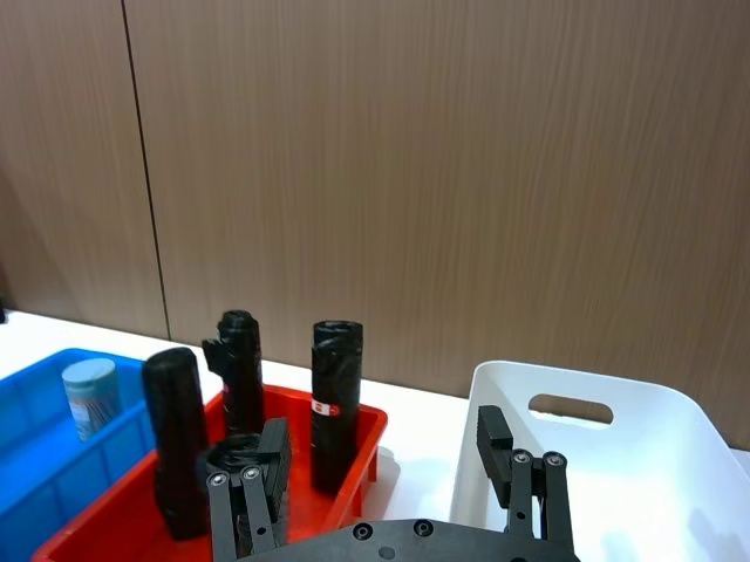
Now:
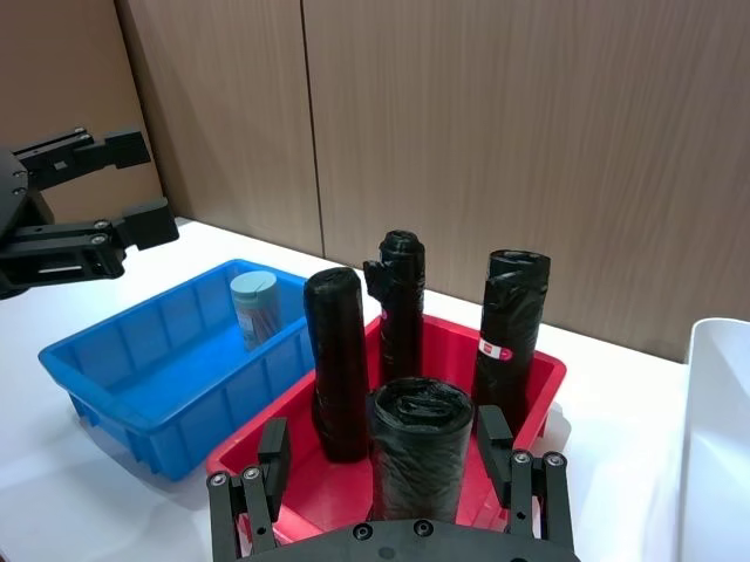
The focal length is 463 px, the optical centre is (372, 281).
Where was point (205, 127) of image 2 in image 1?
[32, 213]
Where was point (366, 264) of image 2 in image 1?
[205, 342]
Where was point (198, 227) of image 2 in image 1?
[26, 318]
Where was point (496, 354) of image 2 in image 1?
[326, 411]
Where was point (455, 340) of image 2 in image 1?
[292, 403]
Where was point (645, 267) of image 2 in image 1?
[447, 325]
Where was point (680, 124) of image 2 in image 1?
[454, 215]
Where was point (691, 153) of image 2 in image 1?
[465, 236]
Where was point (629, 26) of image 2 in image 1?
[410, 143]
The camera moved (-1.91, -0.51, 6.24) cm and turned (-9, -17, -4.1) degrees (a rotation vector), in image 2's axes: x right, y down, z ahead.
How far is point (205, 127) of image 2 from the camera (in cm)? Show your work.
Same point in image 1: (32, 213)
Lens distortion: small
With the camera's turn undone = (32, 213) rotated by (9, 17, 4.1) degrees = (209, 135)
Disparity in y = 135 - 127 = 8 px, too small to triangulate
Depth by eye: about 76.3 cm
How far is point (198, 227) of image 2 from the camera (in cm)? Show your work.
Same point in image 1: (26, 318)
Lens distortion: small
With the camera's turn undone = (26, 318) rotated by (9, 17, 4.1) degrees = (206, 228)
Disparity in x = 206 - 198 = 8 px, too small to triangulate
Depth by eye: about 86.7 cm
